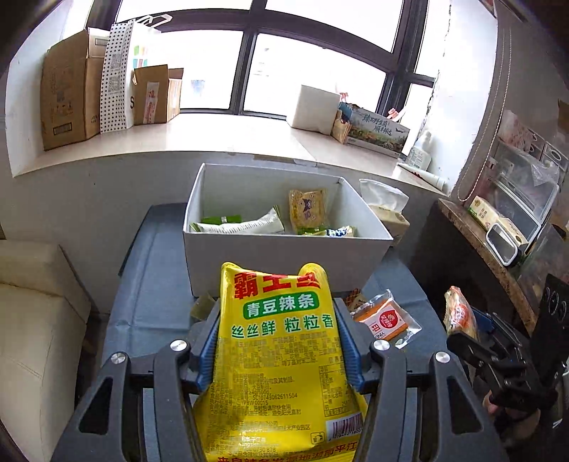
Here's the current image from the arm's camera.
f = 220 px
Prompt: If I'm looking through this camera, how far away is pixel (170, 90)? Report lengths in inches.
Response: 20.2 inches or so.

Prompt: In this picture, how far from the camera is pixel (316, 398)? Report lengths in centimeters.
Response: Roughly 7.1 centimeters from the viewpoint.

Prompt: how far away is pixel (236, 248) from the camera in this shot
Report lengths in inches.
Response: Pixel (236, 248) sits about 9.8 inches away.

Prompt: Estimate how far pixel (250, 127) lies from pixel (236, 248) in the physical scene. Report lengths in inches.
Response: Roughly 21.2 inches in a straight line.

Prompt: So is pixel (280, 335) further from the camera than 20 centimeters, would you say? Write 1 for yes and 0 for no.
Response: 0

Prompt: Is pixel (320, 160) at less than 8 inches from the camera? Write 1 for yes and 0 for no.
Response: 0

